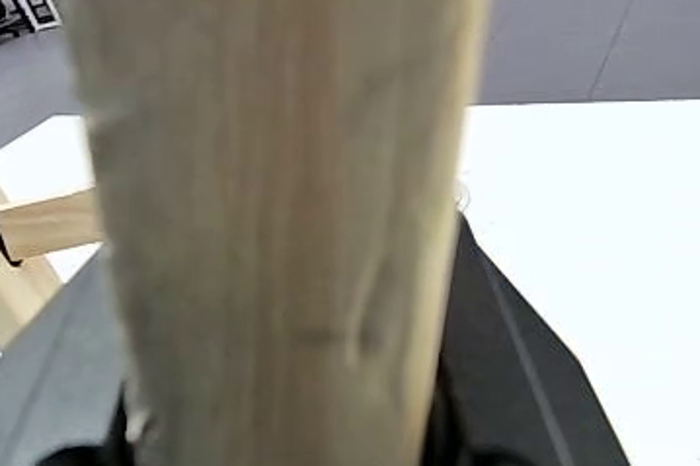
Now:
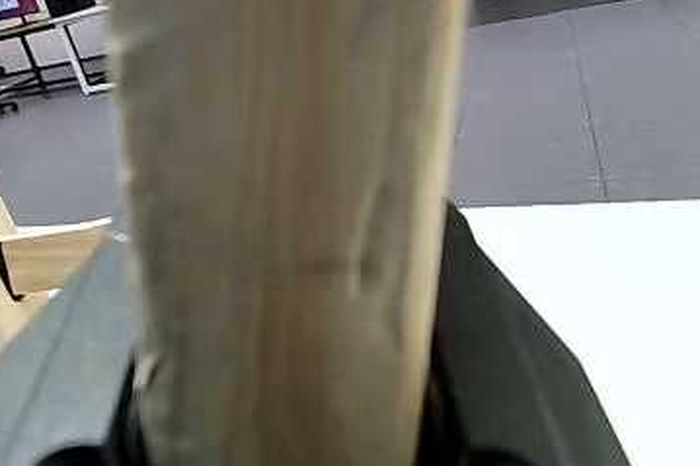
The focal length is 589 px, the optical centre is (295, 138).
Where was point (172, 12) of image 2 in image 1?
moved
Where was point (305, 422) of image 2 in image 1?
moved
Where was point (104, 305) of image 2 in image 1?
on the gripper
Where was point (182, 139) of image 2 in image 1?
moved
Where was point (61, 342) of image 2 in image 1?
on the gripper
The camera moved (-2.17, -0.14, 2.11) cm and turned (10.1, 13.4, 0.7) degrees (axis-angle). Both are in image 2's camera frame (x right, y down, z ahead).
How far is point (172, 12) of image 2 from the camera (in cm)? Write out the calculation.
Same point in image 1: it moved, so can't triangulate
Estimated depth ≈ 4.9 cm
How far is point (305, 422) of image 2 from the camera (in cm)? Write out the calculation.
Same point in image 1: it moved, so can't triangulate
Estimated depth ≈ 6.0 cm
